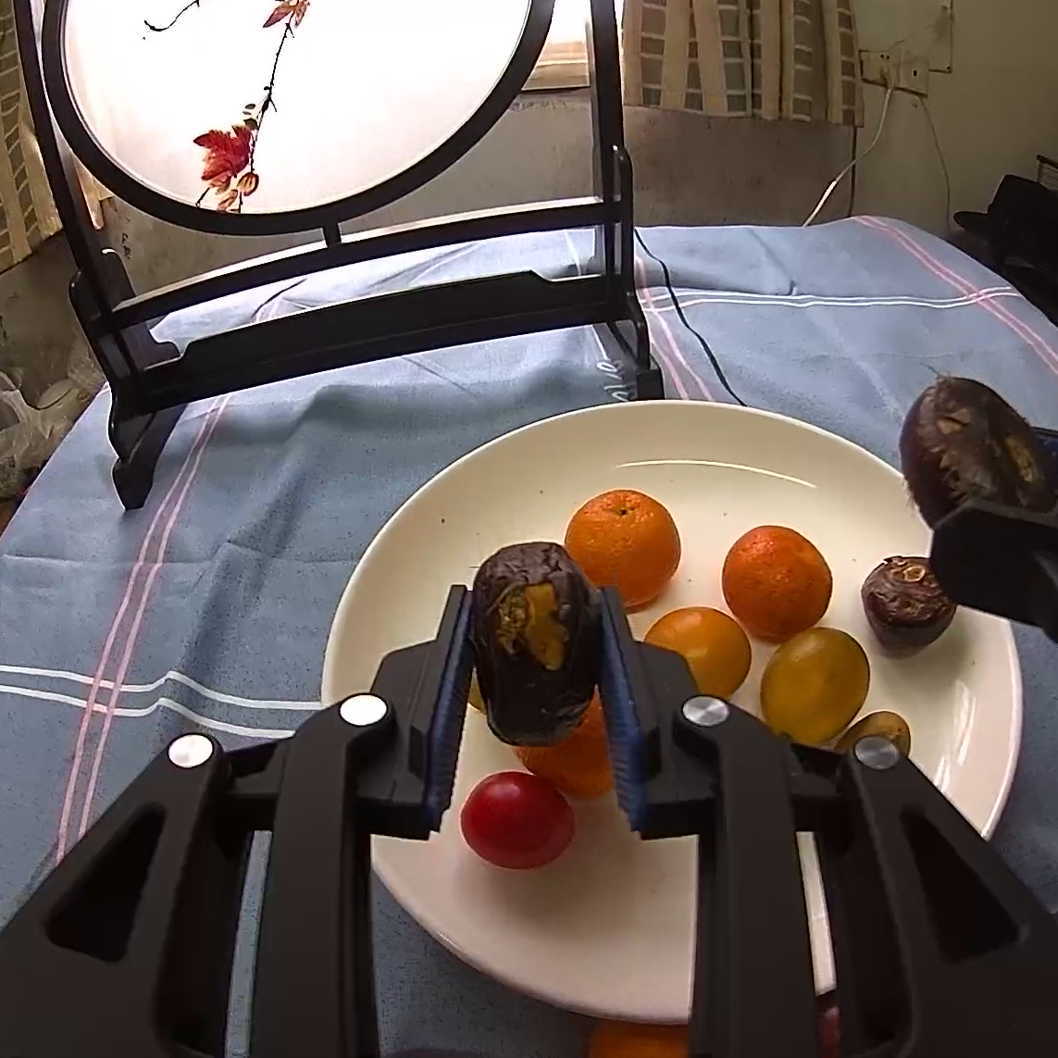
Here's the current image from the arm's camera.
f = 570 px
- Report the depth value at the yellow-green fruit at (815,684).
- 14.9 cm.
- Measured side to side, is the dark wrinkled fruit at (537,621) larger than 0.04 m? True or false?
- False.
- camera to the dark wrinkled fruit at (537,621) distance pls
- 9.6 cm.
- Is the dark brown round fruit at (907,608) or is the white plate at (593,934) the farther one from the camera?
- The dark brown round fruit.
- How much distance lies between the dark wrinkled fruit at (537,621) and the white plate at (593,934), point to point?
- 11.5 cm.
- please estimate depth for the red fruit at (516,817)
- 13.5 cm.
